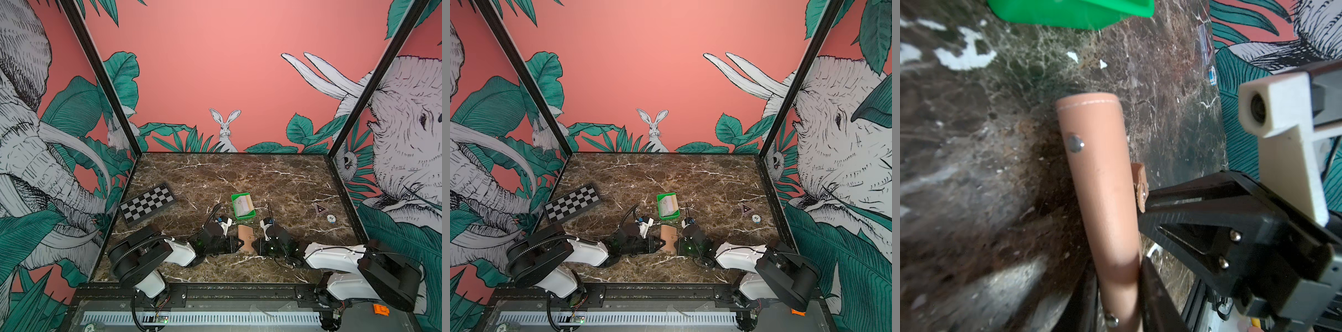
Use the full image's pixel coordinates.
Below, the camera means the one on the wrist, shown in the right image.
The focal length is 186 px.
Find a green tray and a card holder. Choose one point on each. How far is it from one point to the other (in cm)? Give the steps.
Green tray: at (1073, 11), depth ≈ 8.9 cm
Card holder: at (1099, 177), depth ≈ 7.5 cm
Offset across the image ≈ 7.5 cm
Depth offset = 8.9 − 7.5 = 1.4 cm
Straight-line distance = √(offset across the image² + depth offset²) = √(7.5² + 1.4²) = 7.6 cm
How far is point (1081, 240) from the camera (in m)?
0.113
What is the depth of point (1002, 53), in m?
0.085
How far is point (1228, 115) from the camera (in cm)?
56.1
